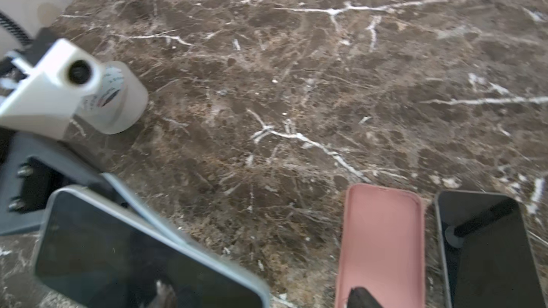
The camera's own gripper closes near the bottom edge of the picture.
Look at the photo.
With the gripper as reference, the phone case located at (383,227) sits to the right.
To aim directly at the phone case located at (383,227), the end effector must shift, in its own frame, down.
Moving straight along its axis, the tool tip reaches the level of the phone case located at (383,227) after 14.1cm.
